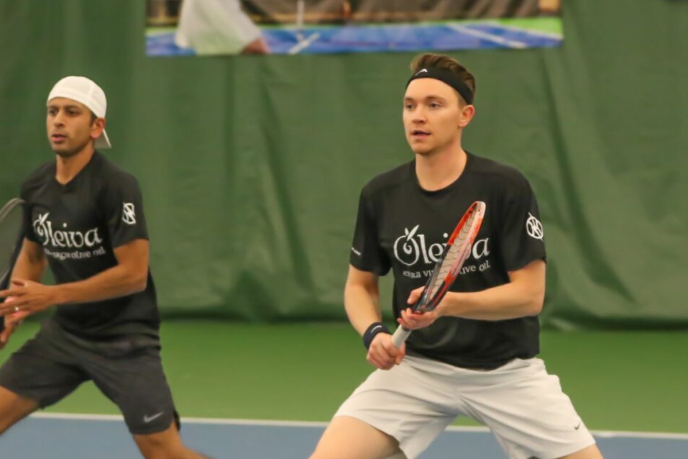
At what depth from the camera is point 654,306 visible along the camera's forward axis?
20.6 m

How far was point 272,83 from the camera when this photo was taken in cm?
2145

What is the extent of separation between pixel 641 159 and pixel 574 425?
40.6 ft

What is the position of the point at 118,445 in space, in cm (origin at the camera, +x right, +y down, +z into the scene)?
(-97, 92, 1374)

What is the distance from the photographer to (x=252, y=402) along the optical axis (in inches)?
633

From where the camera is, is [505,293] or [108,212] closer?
[505,293]

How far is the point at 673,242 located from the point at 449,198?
1215 cm

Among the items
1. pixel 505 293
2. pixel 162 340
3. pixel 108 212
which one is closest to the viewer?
pixel 505 293

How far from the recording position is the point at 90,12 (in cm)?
2209

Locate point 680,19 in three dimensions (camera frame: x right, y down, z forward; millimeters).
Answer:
(2106, -1312, 20186)

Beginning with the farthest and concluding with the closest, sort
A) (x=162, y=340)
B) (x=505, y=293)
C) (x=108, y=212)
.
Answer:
(x=162, y=340) → (x=108, y=212) → (x=505, y=293)

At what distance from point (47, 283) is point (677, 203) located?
4.52 m

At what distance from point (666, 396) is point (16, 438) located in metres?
3.72

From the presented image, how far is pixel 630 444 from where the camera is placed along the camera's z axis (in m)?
13.7

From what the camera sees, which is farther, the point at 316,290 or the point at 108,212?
the point at 316,290

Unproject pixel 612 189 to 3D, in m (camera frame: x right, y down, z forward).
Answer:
(1.72, -0.25, 20.58)

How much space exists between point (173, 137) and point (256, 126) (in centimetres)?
66

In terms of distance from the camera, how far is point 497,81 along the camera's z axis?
68.0 feet

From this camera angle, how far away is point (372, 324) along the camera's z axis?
27.3 ft

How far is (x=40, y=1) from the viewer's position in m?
22.2

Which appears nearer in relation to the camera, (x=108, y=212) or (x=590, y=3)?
(x=108, y=212)

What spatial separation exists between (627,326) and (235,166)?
292cm

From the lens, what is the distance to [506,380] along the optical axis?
27.5ft
